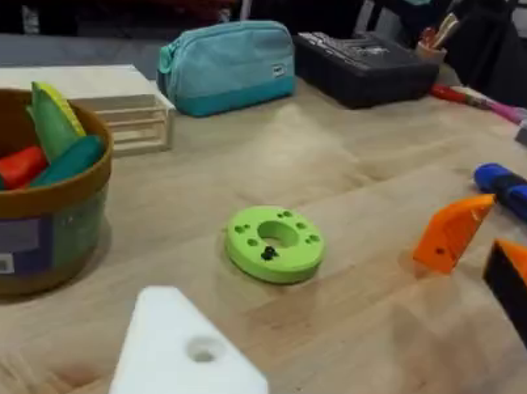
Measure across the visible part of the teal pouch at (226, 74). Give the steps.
True size ≈ 10.4 cm
Edge pixels: (216, 25), (234, 108)
Size in the image = √((234 − 216)² + (108 − 25)²) = 85 px
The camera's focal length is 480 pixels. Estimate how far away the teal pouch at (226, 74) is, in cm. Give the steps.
Depth = focal length × true size ÷ size in the image = 480 × 10.4 ÷ 85 = 58.7 cm
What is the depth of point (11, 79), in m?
0.468
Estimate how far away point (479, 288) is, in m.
0.464
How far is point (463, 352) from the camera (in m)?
0.392
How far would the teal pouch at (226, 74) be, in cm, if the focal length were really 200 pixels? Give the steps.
Depth = focal length × true size ÷ size in the image = 200 × 10.4 ÷ 85 = 24.5 cm
